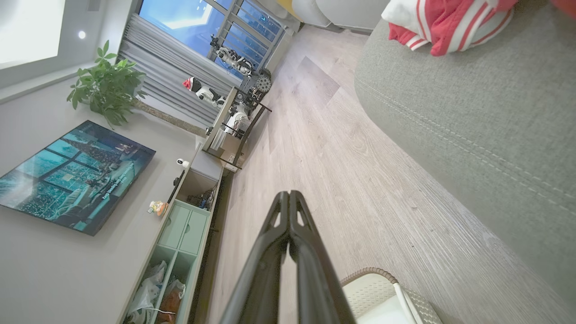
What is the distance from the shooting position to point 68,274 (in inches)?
54.73

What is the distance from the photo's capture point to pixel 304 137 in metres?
1.37

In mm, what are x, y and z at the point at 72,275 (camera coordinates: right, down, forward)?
(-1377, 716, 1402)

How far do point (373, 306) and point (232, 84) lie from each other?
144.68 inches

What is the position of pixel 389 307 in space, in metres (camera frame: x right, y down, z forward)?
(0.210, 0.295, 0.458)

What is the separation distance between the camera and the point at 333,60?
4.991 ft

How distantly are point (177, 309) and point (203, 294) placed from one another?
0.33 meters

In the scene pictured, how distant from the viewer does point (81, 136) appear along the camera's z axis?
212.8cm

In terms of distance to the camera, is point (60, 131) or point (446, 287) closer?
point (446, 287)

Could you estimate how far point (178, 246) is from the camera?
5.349 feet

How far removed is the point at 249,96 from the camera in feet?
11.23

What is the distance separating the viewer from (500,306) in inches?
14.22

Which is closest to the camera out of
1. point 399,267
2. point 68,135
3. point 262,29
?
point 399,267

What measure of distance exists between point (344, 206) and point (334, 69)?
1.00m

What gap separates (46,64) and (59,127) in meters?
1.08

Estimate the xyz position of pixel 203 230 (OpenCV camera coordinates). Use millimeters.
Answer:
(-684, 546, 1843)

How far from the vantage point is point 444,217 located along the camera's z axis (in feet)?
1.65

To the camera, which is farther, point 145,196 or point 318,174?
point 145,196

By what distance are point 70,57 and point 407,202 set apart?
409.0 centimetres

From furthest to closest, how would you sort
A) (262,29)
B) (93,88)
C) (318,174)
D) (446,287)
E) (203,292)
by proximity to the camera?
(262,29)
(93,88)
(203,292)
(318,174)
(446,287)

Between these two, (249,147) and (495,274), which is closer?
(495,274)

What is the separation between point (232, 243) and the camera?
5.533 ft

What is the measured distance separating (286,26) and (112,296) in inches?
134.91
